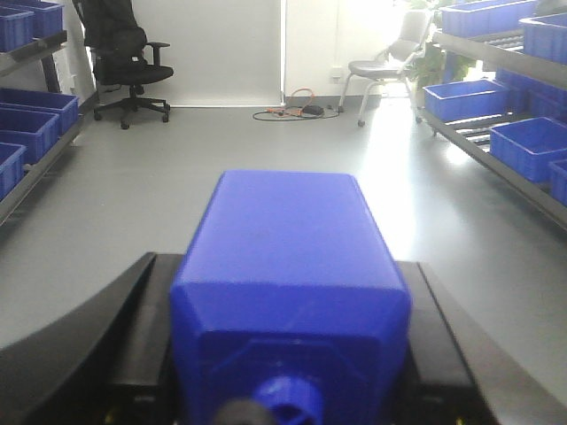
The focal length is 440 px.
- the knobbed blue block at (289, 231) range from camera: 0.10 meters.
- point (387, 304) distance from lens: 0.08 meters.
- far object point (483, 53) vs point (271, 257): Point (483, 53).
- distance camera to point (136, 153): 3.00 meters.
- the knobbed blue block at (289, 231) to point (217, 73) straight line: 3.98 meters.
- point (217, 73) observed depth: 3.90 meters.
